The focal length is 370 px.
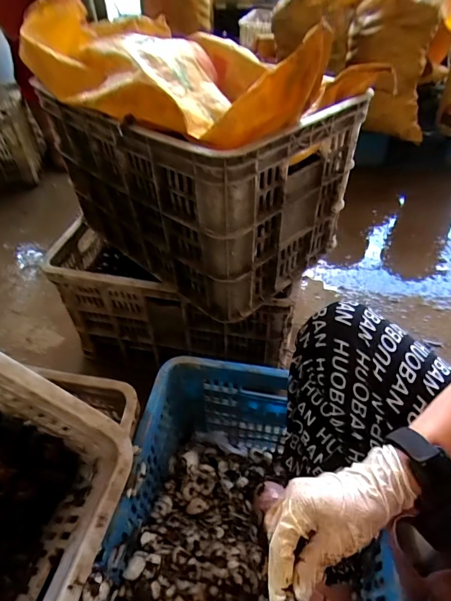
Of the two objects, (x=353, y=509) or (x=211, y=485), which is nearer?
(x=353, y=509)

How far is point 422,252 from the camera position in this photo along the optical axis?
136.4 centimetres

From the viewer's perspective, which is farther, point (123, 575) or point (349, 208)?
point (349, 208)

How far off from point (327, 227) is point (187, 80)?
34.1 cm

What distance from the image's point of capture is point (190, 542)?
0.547 m

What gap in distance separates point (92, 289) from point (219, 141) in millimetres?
456

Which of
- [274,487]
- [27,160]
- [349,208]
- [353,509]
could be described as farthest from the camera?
[27,160]

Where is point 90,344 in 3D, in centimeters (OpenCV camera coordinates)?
(-33.5, 10.9, 92.5)

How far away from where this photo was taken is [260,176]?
0.484 metres

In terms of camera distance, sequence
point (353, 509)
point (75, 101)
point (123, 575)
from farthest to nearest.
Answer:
point (75, 101)
point (123, 575)
point (353, 509)

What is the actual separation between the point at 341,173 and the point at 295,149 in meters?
0.150

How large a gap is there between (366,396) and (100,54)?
650 mm

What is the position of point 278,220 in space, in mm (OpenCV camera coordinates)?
(81, -123, 569)

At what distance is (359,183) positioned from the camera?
1.251 metres

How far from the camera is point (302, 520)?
1.027 ft

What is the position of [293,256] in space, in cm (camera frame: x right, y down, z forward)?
(12.1, -7.8, 66.2)

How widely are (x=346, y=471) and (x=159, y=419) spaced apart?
0.303m

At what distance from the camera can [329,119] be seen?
0.486 metres

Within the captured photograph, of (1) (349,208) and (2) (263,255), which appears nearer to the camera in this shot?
(2) (263,255)

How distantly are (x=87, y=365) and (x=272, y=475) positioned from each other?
1.778 feet

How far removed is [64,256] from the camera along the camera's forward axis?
842mm

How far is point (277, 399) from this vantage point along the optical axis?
0.614 m

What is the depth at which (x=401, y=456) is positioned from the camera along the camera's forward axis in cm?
33.2
